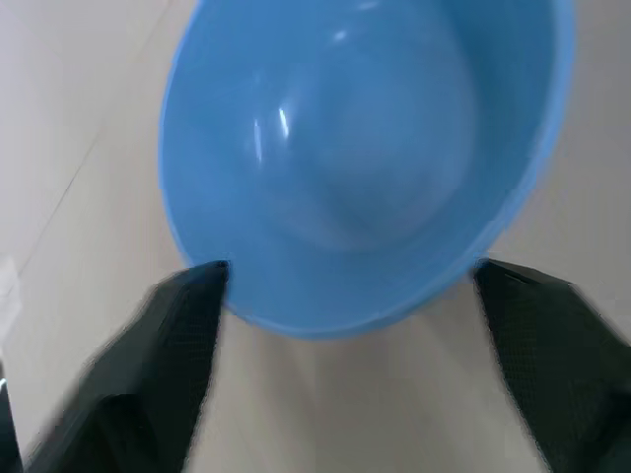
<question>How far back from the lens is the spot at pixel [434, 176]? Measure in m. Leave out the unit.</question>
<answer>0.135</answer>
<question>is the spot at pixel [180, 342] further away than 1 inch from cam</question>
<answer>Yep.</answer>
